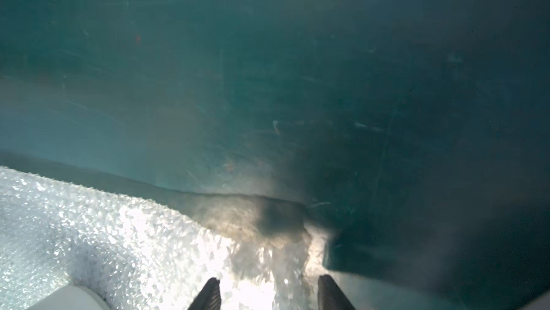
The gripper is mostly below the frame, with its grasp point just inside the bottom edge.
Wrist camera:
From the end effector fingertips to the bubble wrap at (54,234) it is 8.2 inches.
